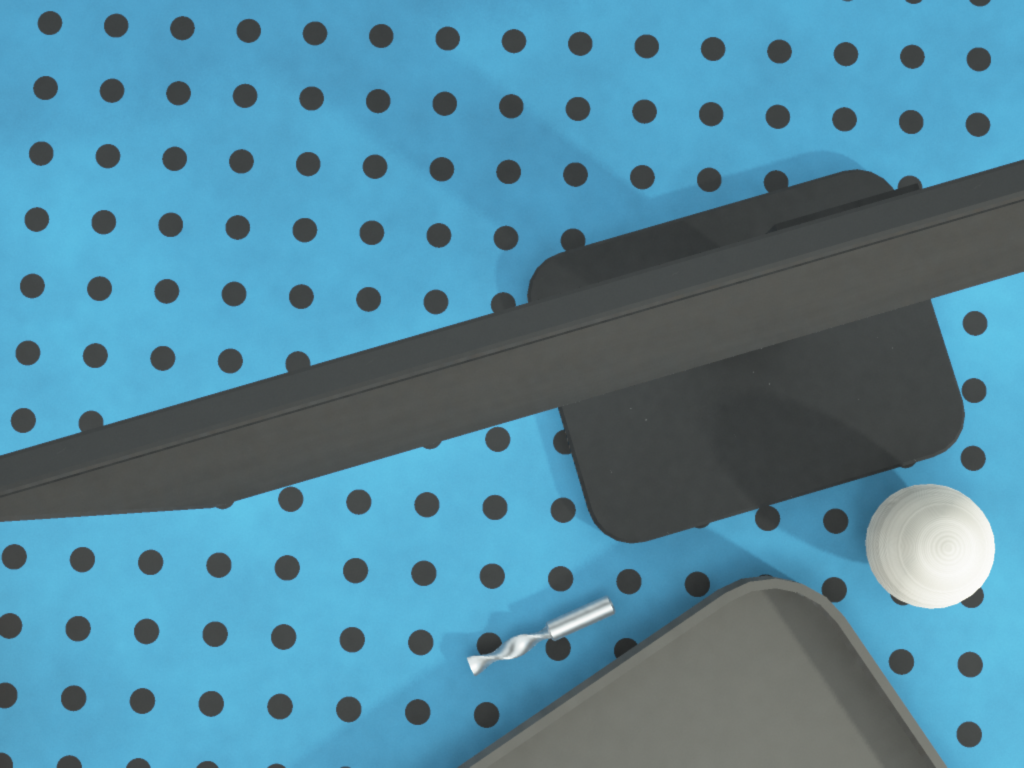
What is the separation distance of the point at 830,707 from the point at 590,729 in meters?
0.134

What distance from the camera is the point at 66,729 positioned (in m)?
0.767

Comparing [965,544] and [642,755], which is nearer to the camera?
[965,544]

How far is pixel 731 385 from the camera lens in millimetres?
772

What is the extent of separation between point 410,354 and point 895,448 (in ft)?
1.699

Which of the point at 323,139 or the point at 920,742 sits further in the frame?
the point at 323,139

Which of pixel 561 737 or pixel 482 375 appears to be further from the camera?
pixel 561 737

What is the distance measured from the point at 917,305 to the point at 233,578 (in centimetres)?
41.6

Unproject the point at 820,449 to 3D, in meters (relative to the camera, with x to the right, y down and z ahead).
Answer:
(0.173, 0.037, 0.769)

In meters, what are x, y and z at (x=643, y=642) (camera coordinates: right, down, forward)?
(0.073, 0.144, 0.764)

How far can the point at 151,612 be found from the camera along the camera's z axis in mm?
772

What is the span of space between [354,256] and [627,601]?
0.250 metres

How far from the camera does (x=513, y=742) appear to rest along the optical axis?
741 mm

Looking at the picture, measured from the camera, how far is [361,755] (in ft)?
2.514

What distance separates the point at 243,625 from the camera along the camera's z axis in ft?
2.532

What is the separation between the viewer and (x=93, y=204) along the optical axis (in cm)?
79.0

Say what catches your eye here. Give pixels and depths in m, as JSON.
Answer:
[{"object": "monitor", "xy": [610, 343], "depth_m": 0.384}]

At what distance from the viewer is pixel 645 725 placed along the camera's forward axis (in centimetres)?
76.5
